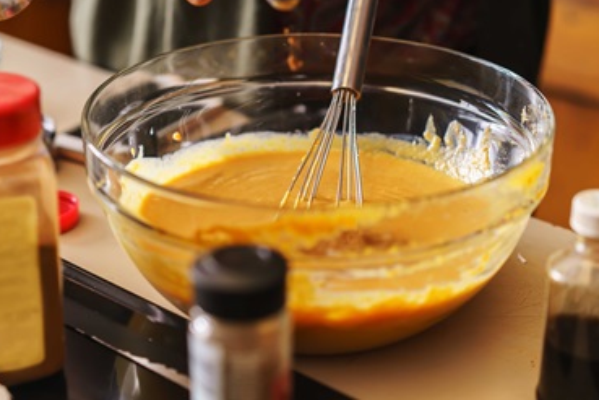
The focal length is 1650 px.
For this image, is the camera closer to the black jar lid located at x=241, y=282 or not, when compared with the metal whisk?
=> Yes
Distance between the black jar lid located at x=241, y=282 and the metal whisk located at x=343, y=96 please
=> 291 mm
What depth does the camera see the surface at x=353, y=182 at?
=> 1005 mm
Let me know the depth of the surface at x=526, y=132.
=> 979 mm
Could you estimate how far the surface at x=520, y=286 is from the camera?
=> 965 mm
